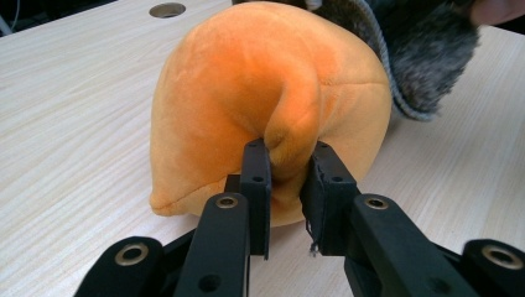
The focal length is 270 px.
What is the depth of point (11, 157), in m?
0.202
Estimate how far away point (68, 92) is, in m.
0.253
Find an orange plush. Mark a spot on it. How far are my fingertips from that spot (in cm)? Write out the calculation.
Where the fingertips would meet: pixel (285, 166), depth ~ 11.4 cm
Orange plush: pixel (273, 77), depth ~ 8.9 cm
Forward = object depth - fingertip depth = 8.9 - 11.4 = -2.5 cm
Right of the fingertips ~ -0.6 cm
Down from the fingertips ~ -3.1 cm
Straight-line distance = sqrt(forward**2 + right**2 + down**2) = sqrt((-2.5)**2 + (-0.6)**2 + (-3.1)**2) = 4.0 cm
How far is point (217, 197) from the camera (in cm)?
7.4
